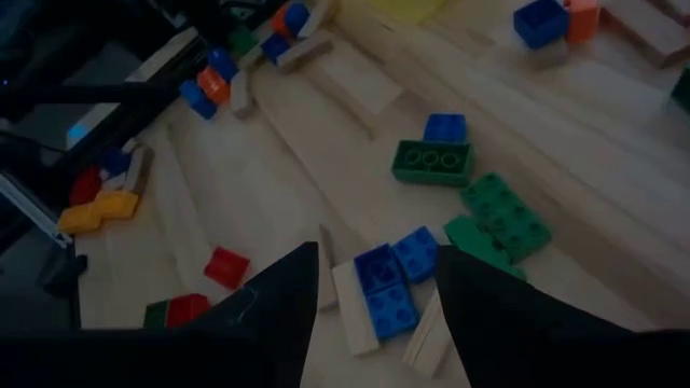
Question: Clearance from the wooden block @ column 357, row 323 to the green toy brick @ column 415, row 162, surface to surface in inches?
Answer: 3.2

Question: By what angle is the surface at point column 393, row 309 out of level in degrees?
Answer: 3

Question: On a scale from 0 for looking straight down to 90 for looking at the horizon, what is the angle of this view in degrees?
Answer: 36

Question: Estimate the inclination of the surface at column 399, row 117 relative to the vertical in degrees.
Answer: 90

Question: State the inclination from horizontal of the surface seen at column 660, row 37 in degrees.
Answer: 1

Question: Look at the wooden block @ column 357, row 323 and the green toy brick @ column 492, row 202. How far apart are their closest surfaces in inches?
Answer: 4.0

